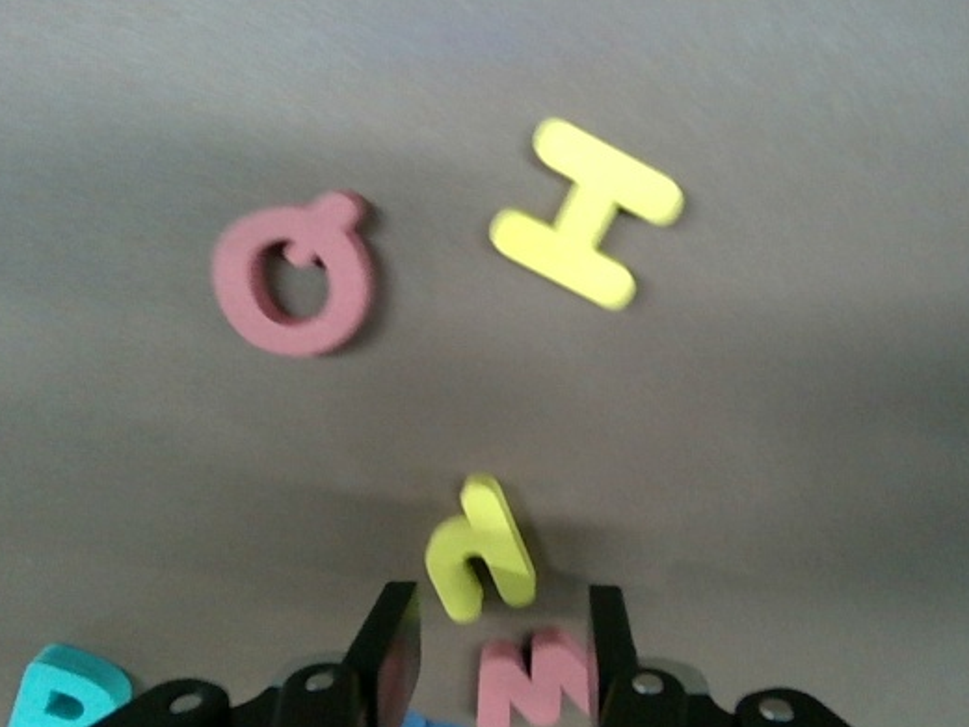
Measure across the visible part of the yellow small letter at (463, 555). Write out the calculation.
Physical span ≈ 2.5 cm
Opposite edges: (426, 571), (520, 531)
Span in the image = sqrt((520 - 426)^2 + (571 - 531)^2) = 102 px
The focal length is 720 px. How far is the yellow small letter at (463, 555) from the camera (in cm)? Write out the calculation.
Distance from the camera = focal length * physical span / span in the image = 720 * 2.5 / 102 = 17.6 cm
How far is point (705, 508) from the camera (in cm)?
17.6
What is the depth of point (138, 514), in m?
0.18
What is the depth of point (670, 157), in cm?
15.2
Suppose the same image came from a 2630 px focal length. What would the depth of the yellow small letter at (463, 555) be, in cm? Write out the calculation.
Distance from the camera = focal length * physical span / span in the image = 2630 * 2.5 / 102 = 64.5 cm
